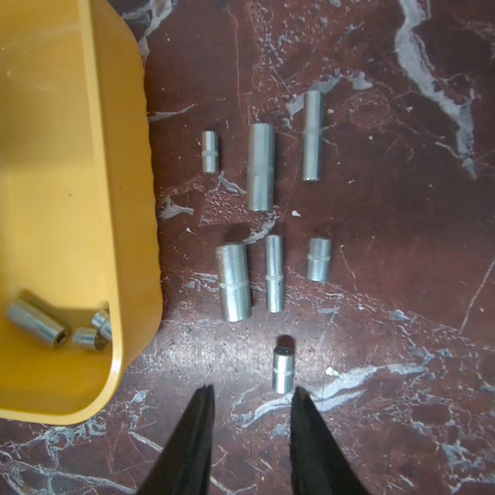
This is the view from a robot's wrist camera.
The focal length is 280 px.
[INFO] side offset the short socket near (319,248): 41 millimetres right
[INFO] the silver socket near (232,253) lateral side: left
